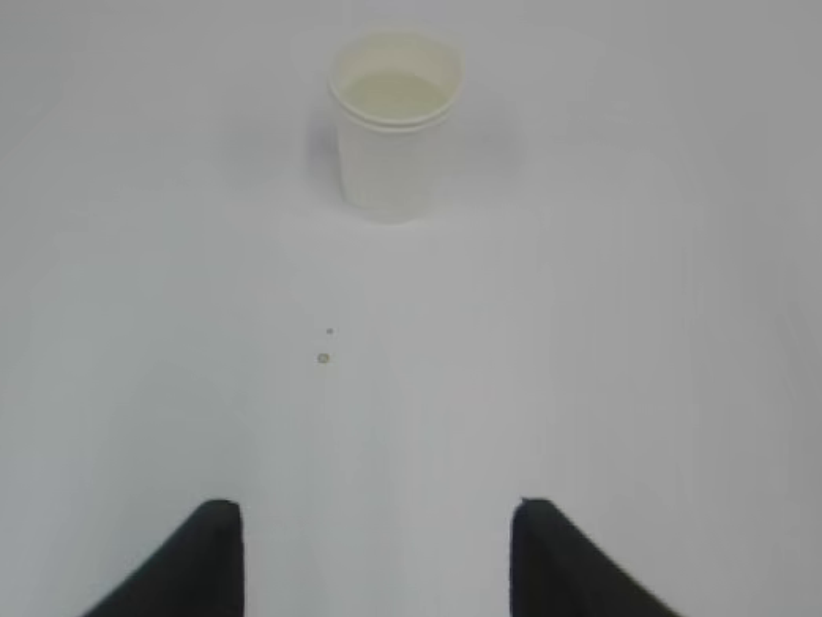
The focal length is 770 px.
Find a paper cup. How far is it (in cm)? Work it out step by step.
Pixel: (393, 79)
Opposite edges: (367, 213), (405, 32)
Size in the image = √((405 - 367)² + (213 - 32)²) = 185 px
Real size ≈ 9.8 cm
Distance = focal length · real size / size in the image = 770 · 9.8 / 185 = 40.8 cm
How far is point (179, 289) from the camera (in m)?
0.429
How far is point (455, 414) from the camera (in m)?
0.391
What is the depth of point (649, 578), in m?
0.349
